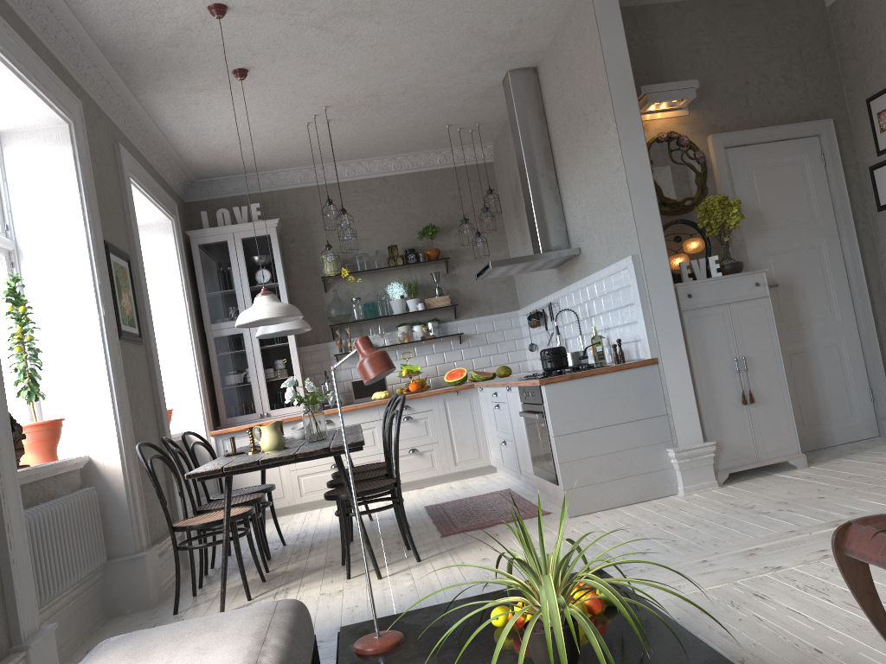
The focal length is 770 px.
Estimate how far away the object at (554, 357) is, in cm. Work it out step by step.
Edge pixels: (541, 362), (567, 357)
Real span ≈ 17.3 cm
Span in the image = √((567 − 541)² + (362 − 357)²) = 26 px
Depth = focal length × real span ÷ span in the image = 770 × 17.3 ÷ 26 = 512.3 cm
